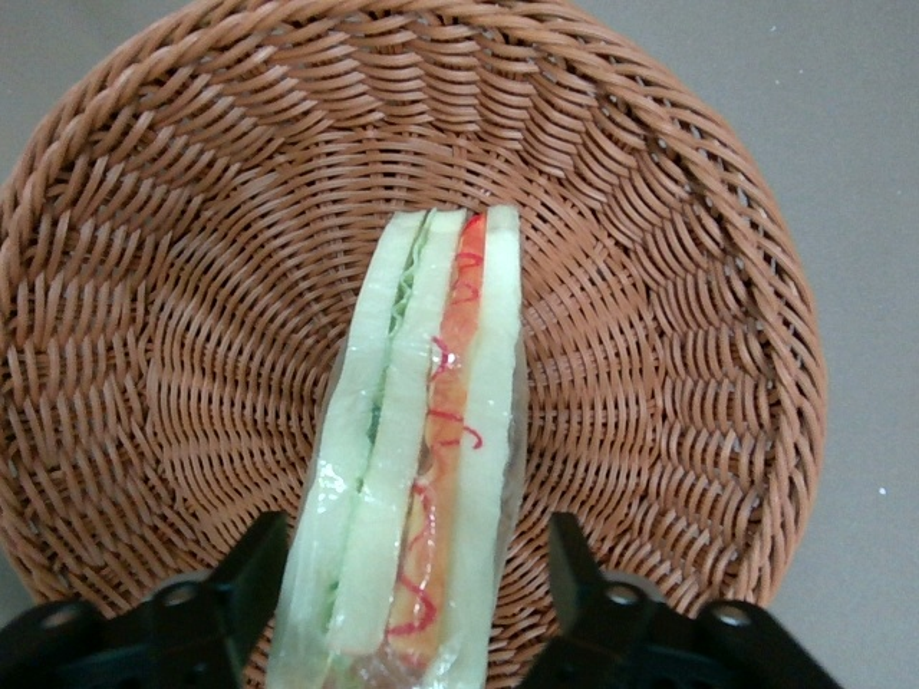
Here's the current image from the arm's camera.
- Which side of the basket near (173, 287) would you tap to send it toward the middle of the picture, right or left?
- left
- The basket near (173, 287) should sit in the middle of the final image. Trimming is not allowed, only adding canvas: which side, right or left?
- left
